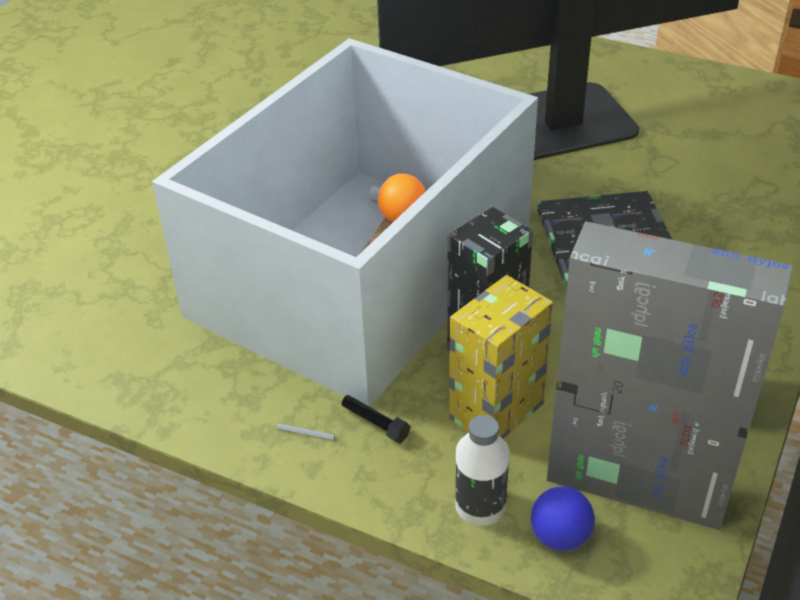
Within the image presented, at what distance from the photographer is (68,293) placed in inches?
57.86

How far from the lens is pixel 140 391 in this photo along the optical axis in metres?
1.331

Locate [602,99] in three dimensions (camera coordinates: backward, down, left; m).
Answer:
(-1.778, -0.329, -0.333)

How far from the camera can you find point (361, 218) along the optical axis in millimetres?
1571

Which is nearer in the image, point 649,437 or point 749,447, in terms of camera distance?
point 649,437

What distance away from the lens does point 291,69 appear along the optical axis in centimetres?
189.5

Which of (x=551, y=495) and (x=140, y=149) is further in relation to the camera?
(x=140, y=149)

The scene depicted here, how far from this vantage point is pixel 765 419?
1.272m

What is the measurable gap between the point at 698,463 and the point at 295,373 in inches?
19.82

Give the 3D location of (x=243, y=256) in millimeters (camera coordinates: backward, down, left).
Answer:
(-1264, -51, 183)

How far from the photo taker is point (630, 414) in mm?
1095

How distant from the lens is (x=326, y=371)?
1307 mm

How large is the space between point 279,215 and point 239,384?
0.938 ft

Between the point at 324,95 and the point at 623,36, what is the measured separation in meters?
2.313

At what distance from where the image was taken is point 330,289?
3.953ft

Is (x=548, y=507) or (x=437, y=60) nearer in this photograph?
(x=548, y=507)

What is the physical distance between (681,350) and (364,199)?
2.289 ft
